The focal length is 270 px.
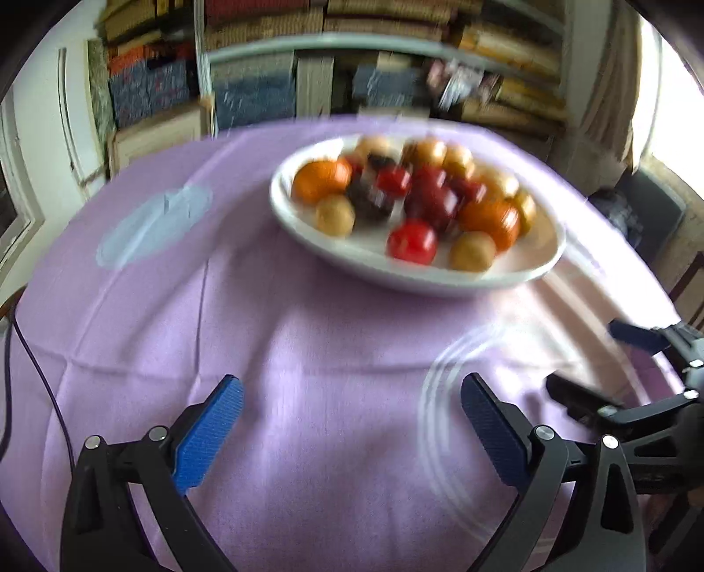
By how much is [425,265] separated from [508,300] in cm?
7.3

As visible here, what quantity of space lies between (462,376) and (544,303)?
10.2cm

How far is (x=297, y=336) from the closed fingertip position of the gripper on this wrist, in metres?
0.037

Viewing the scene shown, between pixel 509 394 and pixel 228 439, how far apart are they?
0.484 ft

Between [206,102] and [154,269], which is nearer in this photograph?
[154,269]

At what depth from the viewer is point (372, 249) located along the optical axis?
18.5cm

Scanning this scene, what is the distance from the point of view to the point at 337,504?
0.091m

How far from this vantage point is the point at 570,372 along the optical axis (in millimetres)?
131

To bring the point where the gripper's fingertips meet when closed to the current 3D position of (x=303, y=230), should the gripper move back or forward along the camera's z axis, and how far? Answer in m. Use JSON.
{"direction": "forward", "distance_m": 0.025}

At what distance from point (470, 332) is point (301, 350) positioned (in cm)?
9.9

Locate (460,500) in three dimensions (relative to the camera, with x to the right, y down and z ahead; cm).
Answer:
(4.9, 9.1, 9.1)

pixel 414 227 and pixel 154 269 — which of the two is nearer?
pixel 414 227

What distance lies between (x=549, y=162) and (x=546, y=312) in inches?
67.86

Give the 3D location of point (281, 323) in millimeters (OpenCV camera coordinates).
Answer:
(-41, 14, 151)

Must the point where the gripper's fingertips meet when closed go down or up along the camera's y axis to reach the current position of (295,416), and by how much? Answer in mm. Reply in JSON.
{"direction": "down", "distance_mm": 21}

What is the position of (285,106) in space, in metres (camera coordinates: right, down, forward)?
(-0.317, -0.899, 1.004)

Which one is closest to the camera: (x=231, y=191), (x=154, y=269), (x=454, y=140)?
(x=154, y=269)

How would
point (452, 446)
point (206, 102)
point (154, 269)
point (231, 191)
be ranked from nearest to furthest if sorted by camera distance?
point (452, 446)
point (154, 269)
point (231, 191)
point (206, 102)

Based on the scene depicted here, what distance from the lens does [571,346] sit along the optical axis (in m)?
0.144

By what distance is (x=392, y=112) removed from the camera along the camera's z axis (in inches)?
41.45

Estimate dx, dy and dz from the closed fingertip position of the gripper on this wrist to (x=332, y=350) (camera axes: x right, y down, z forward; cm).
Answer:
(-1.0, -0.7, 1.2)

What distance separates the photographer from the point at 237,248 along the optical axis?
0.647 feet

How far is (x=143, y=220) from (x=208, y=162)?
164 millimetres

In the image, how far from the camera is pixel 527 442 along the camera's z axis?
0.061 m

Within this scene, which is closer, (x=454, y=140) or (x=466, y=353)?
(x=466, y=353)

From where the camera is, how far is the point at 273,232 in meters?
0.210

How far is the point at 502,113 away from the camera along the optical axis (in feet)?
3.080
